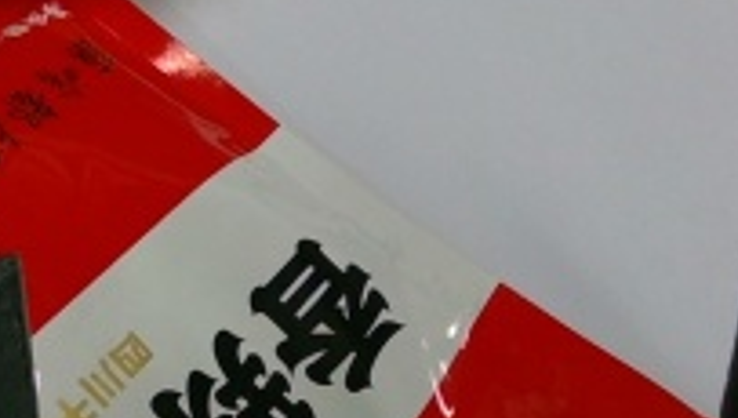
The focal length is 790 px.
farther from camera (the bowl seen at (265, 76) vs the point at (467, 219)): not found
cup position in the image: not in frame
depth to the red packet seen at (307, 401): 13.6 centimetres
